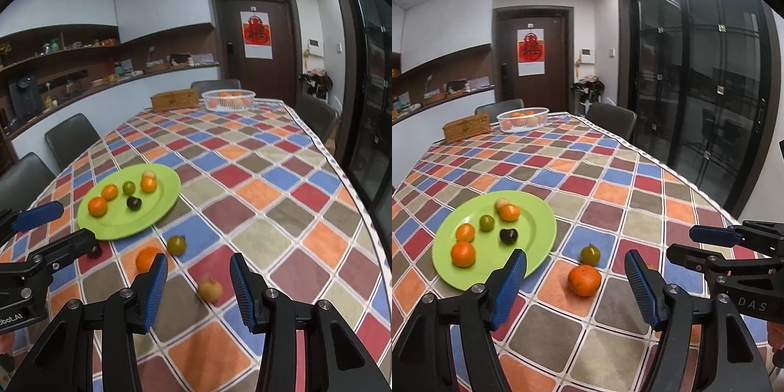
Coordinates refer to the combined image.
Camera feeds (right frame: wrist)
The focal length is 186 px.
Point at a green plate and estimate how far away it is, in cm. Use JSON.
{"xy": [535, 238], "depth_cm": 27.5}
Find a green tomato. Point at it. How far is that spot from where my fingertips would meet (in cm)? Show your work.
Where the fingertips would meet: pixel (574, 253), depth ≈ 13.1 cm
Green tomato: pixel (590, 254), depth ≈ 24.2 cm
Ahead = object depth - fingertip depth = 24.2 - 13.1 = 11.1 cm
Right of the fingertips ≈ 2.0 cm
Down from the fingertips ≈ 3.1 cm
Straight-line distance = sqrt(ahead^2 + right^2 + down^2) = sqrt(11.1^2 + 2.0^2 + 3.1^2) = 11.7 cm
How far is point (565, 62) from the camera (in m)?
1.882
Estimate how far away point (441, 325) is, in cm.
5.5
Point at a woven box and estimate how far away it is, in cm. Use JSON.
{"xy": [466, 127], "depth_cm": 75.2}
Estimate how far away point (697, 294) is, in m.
0.199
